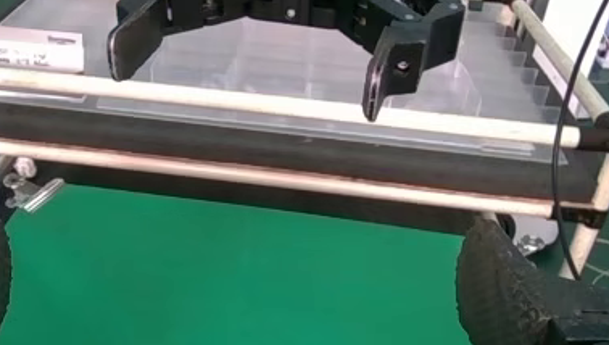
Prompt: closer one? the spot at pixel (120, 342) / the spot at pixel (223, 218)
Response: the spot at pixel (120, 342)

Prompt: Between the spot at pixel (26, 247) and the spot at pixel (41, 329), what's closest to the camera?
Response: the spot at pixel (41, 329)

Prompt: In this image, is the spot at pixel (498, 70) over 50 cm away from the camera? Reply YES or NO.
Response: YES

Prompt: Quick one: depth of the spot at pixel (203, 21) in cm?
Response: approximately 32.3 cm

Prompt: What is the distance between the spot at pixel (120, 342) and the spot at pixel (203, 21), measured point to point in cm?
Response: approximately 38.4 cm

